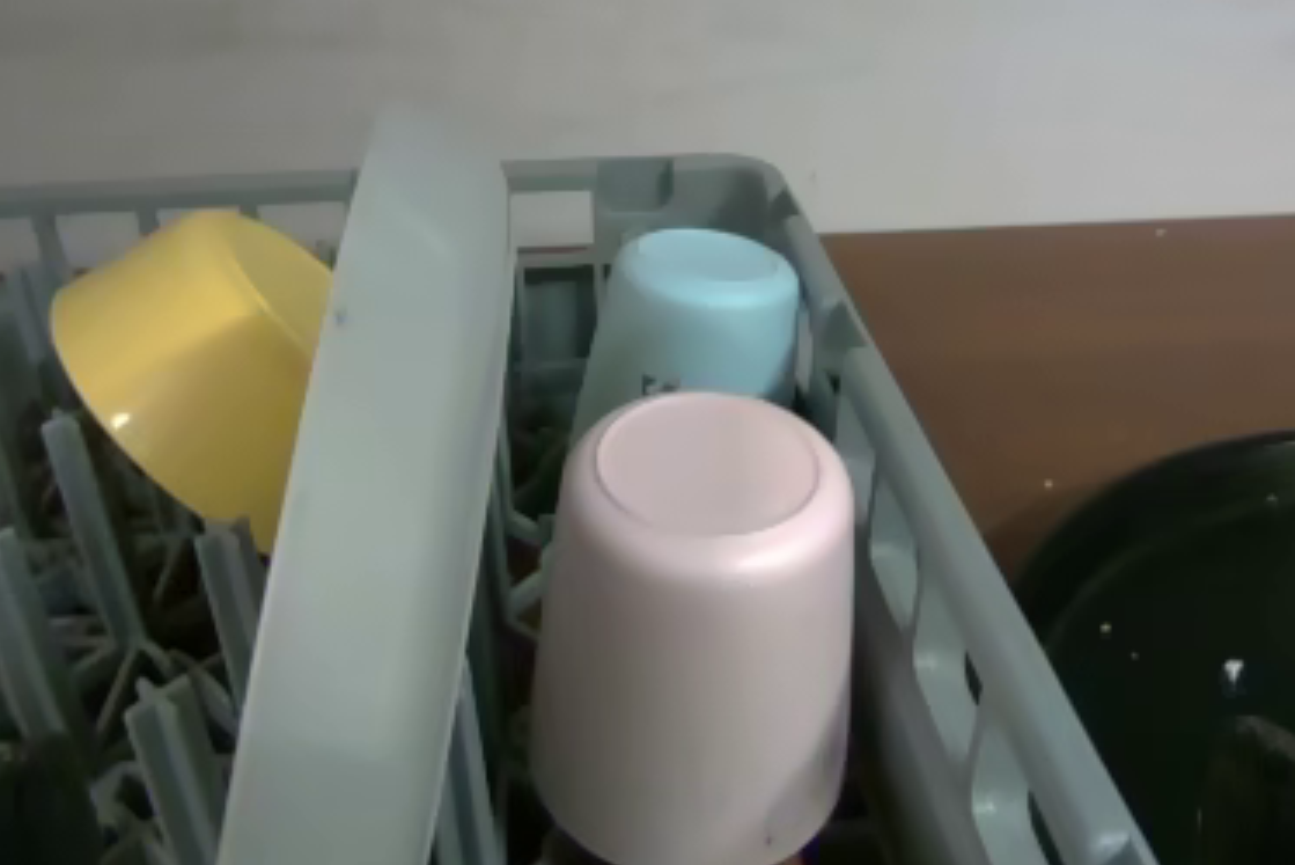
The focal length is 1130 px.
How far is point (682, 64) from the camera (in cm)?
58.1
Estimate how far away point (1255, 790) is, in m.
0.087
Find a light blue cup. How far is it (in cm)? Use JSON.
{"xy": [703, 293], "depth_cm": 32.3}
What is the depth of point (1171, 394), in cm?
47.9
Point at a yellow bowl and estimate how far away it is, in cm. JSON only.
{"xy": [185, 328], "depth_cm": 29.1}
